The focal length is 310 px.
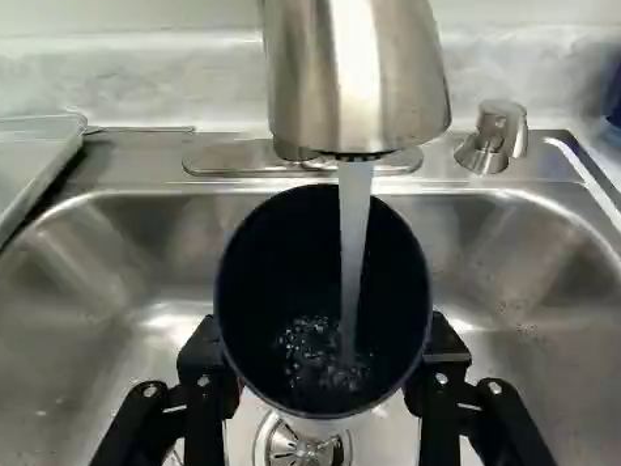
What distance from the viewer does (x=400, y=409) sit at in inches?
14.38

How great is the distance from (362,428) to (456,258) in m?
0.23

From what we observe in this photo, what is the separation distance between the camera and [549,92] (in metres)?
0.35

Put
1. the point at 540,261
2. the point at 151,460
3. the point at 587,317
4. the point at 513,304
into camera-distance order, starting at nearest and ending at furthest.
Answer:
1. the point at 151,460
2. the point at 587,317
3. the point at 540,261
4. the point at 513,304

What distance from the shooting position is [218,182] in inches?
12.86

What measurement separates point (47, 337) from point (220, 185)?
23.7 centimetres

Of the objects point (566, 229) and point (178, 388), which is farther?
point (566, 229)

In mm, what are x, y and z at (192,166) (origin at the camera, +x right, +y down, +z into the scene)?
(-126, -70, 339)

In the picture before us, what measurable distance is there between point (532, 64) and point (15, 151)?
0.60 m

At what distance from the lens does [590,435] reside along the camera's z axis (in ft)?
0.81

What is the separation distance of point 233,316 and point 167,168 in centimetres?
27.6

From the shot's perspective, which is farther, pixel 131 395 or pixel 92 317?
pixel 92 317

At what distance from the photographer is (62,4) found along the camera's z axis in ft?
1.09

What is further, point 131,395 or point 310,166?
point 310,166

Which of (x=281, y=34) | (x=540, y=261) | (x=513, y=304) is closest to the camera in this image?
(x=281, y=34)

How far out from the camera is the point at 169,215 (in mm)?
343

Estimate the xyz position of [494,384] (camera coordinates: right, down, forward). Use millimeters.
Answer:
(71, 58, 115)

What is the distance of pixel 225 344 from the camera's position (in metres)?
0.11

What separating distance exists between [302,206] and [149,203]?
257mm

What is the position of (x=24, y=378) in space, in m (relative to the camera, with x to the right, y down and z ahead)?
(-0.272, 0.139, 0.292)

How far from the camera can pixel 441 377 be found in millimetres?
119

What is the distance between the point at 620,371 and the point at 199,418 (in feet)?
1.00

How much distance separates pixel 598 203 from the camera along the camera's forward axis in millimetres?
275
